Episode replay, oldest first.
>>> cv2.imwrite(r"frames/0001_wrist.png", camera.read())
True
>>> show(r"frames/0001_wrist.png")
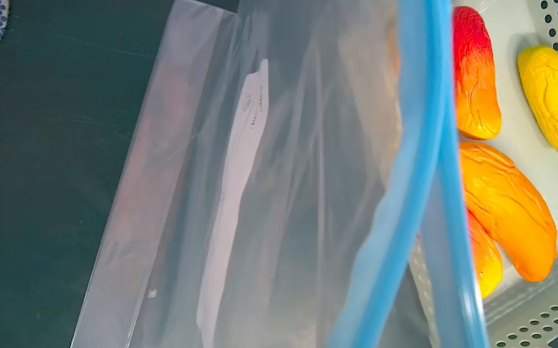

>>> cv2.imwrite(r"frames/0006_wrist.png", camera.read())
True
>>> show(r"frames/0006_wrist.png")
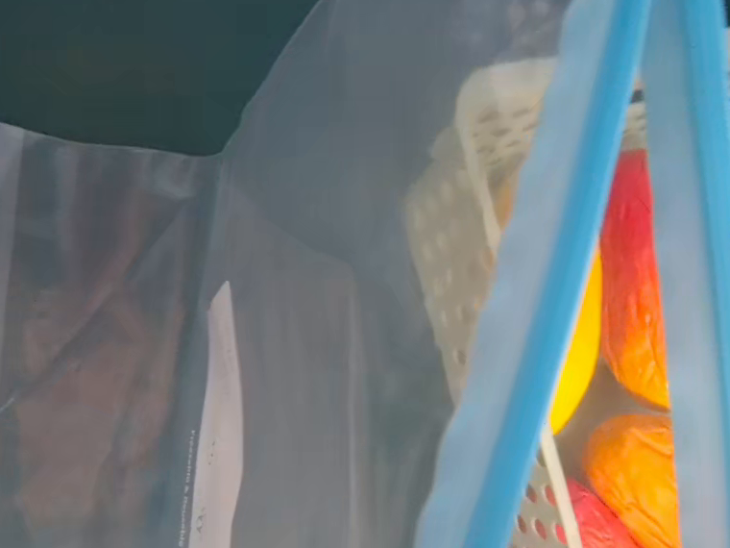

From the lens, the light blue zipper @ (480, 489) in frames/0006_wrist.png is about 63 millimetres away.
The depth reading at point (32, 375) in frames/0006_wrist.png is 243 millimetres.
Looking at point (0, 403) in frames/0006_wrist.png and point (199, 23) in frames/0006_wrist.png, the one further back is point (199, 23) in frames/0006_wrist.png.
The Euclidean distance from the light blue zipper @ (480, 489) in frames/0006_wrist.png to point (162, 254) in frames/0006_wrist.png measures 225 millimetres.
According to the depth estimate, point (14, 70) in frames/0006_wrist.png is 265 millimetres from the camera.
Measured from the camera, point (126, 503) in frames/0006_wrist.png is 239 millimetres away.
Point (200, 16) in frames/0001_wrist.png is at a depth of 311 millimetres.
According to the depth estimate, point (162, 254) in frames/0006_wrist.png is 266 millimetres from the camera.
